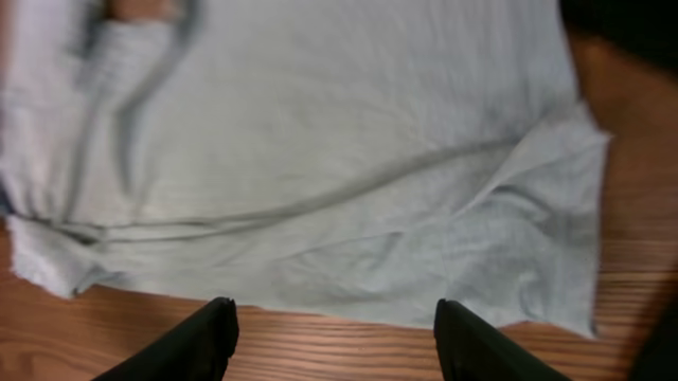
The whole T-shirt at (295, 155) is positioned to the gripper's left.
